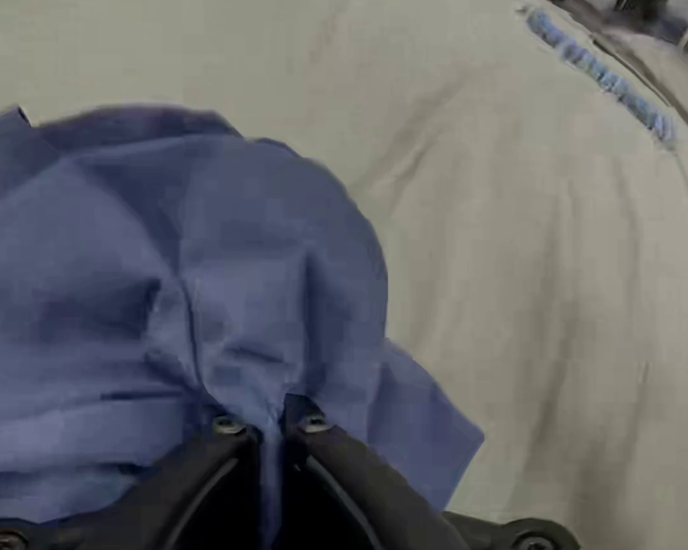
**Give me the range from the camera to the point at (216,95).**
19.4 cm.

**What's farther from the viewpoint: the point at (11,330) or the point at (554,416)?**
The point at (554,416).

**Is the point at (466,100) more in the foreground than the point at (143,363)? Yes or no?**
No.

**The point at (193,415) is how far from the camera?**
9.6 cm.

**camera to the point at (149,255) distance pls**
9.9 cm.

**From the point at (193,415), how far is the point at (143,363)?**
2.2 cm.

